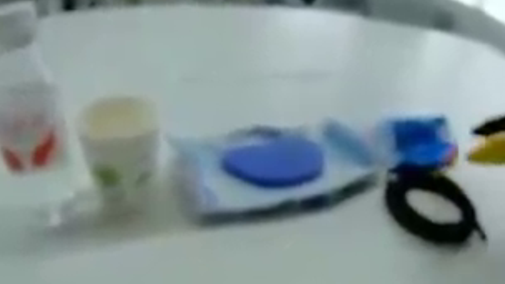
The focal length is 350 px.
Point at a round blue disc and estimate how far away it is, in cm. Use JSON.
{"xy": [281, 161], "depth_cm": 34.0}
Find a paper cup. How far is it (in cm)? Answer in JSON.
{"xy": [118, 127], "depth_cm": 24.5}
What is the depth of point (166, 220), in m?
0.28
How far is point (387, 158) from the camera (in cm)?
38.3
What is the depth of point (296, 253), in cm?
27.1
